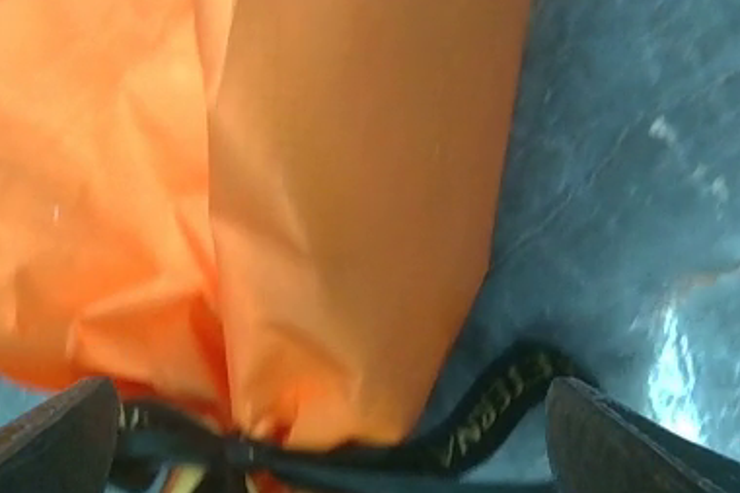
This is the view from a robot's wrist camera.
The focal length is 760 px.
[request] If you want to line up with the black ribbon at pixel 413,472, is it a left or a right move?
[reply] For the black ribbon at pixel 413,472, it's right.
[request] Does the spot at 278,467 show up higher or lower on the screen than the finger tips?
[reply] In the camera image, the spot at 278,467 appears lower than the finger tips.
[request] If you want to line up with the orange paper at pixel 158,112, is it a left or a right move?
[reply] For the orange paper at pixel 158,112, it's left.
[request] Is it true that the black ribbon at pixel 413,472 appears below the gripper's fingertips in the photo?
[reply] Yes.
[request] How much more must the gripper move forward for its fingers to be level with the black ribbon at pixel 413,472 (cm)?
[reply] 2.0 cm.
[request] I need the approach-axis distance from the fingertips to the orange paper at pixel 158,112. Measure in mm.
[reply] Around 106 mm forward.
